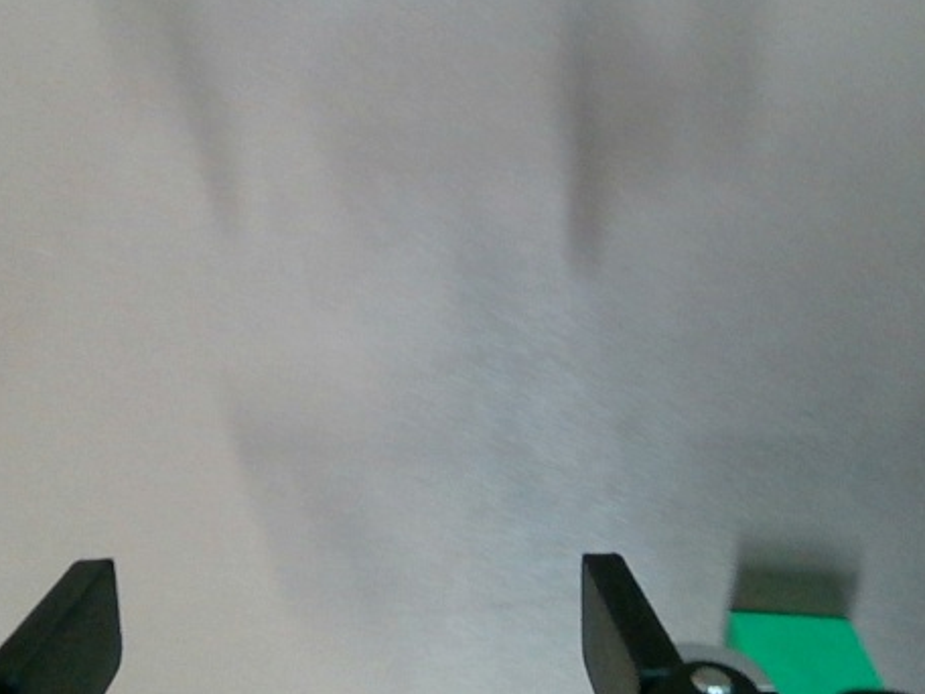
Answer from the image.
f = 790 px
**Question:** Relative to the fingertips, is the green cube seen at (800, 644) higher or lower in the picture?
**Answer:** lower

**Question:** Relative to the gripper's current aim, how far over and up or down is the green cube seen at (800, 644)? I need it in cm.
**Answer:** right: 12 centimeters and down: 5 centimeters

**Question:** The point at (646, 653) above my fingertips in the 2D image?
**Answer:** no

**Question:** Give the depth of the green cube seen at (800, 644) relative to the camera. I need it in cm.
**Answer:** 22 centimeters

